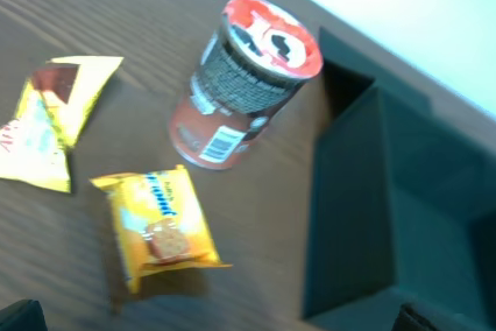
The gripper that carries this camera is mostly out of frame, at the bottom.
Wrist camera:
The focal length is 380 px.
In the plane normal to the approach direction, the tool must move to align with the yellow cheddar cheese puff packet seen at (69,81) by 9 cm to the left and 3 cm up.
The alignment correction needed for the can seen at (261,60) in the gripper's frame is 2 cm to the right and 4 cm up.
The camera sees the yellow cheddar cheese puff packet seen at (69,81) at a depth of 23 cm.
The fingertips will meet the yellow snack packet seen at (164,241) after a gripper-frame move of 3 cm to the left, 5 cm down and 10 cm forward.
